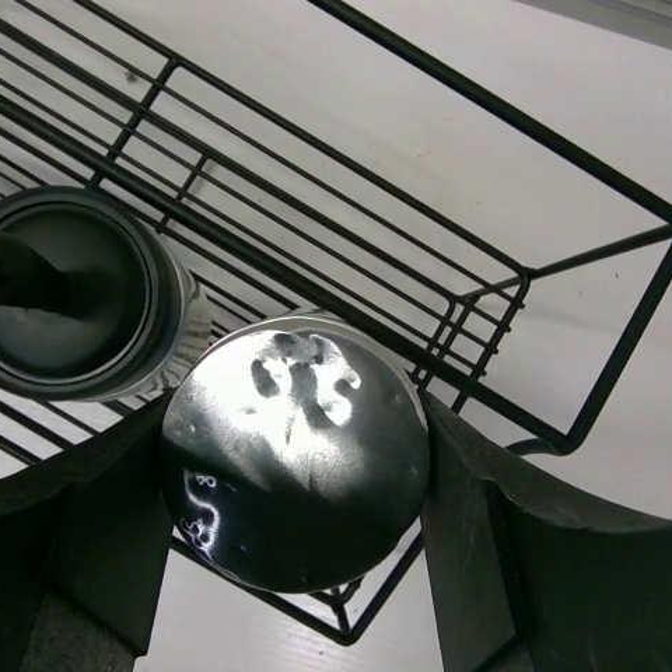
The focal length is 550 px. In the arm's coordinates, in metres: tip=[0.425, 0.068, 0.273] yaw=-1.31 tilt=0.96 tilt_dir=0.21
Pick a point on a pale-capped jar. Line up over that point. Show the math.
Pale-capped jar: pixel (297, 448)
Where the gripper would land: (298, 402)
Gap right in the picture ≈ -0.001 m
Gap up in the picture ≈ -0.008 m
Picture right, in the arm's axes = (cos(yaw), sin(yaw)) = (cos(-1.31), sin(-1.31)) = (0.258, -0.966)
Picture up, in the arm's axes = (-sin(yaw), cos(yaw)) = (0.966, 0.258)
Move = gap right × picture right + gap up × picture up = -0.001 × (0.258, -0.966) + (-0.008) × (0.966, 0.258) = (-0.008, -0.001) m
Target = tip + move = (0.425, 0.068) + (-0.008, -0.001) = (0.417, 0.067) m
Length of the move = √((-0.008)² + (-0.001)²) = 0.008 m
Lined up before the move (within 0.02 m)? 0.008 < 0.02, so yes
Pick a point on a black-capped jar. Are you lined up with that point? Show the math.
Black-capped jar: pixel (72, 294)
Where the gripper would land: (298, 402)
Gap right in the picture ≈ -0.063 m
Gap up in the picture ≈ 0.029 m
Picture right, in the arm's axes = (cos(yaw), sin(yaw)) = (cos(-1.31), sin(-1.31)) = (0.258, -0.966)
Picture up, in the arm's axes = (-sin(yaw), cos(yaw)) = (0.966, 0.258)
Move = gap right × picture right + gap up × picture up = -0.063 × (0.258, -0.966) + 0.029 × (0.966, 0.258) = (0.012, 0.068) m
Target = tip + move = (0.425, 0.068) + (0.012, 0.068) = (0.437, 0.136) m
Length of the move = √(0.012² + 0.068²) = 0.069 m
Lined up (within 0.02 m)? 0.069 ≥ 0.02, so no
